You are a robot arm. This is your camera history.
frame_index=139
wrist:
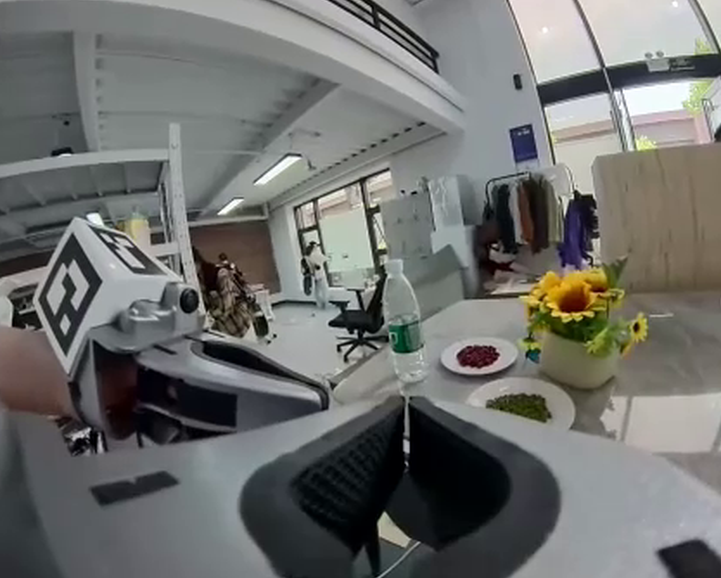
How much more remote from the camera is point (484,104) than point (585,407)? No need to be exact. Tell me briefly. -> About 2.4 m.
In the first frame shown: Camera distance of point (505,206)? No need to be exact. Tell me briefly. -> That's 2.5 m.
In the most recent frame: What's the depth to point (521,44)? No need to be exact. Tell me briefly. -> Estimated at 2.1 m.
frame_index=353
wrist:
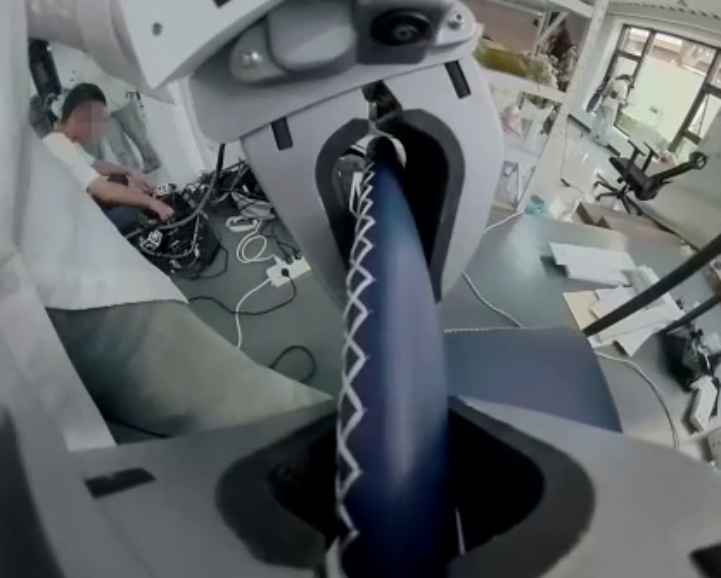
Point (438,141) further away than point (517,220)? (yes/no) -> no
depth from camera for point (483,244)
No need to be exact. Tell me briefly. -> Close to 1.2 m.
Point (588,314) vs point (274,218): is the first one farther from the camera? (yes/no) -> no
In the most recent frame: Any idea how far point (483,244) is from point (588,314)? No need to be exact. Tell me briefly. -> Roughly 0.6 m in a straight line.
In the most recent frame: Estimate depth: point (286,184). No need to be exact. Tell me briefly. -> The depth is 0.1 m.
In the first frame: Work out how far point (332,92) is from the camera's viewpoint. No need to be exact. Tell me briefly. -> Roughly 2.0 m.
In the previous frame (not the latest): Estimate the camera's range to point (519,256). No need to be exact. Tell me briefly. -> Depth: 2.7 m.
